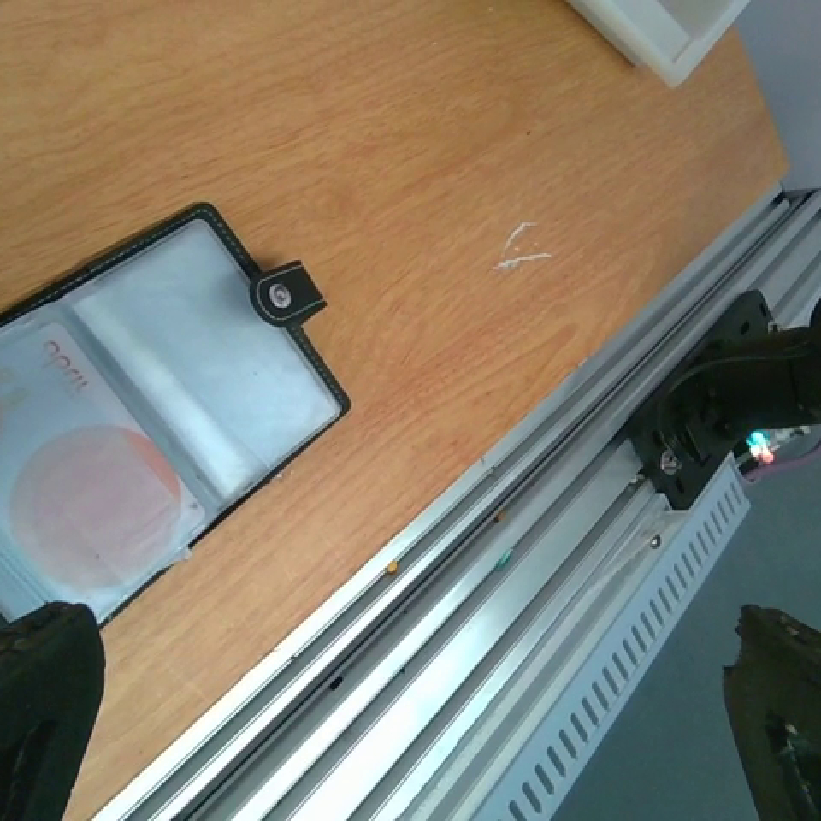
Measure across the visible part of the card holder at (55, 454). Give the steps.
Actual size ≈ 10.3 cm
Opposite edges: (31, 299), (176, 560)
Apparent size = sqrt((176 - 31)^2 + (560 - 299)^2) = 299 px
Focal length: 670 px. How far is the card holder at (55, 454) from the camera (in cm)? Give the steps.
Distance = focal length * actual size / apparent size = 670 * 10.3 / 299 = 23.1 cm
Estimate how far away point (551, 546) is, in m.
0.36
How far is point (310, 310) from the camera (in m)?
0.27
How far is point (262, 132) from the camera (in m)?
0.29
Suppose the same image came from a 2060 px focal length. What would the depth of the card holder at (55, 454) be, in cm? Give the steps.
Distance = focal length * actual size / apparent size = 2060 * 10.3 / 299 = 71.0 cm
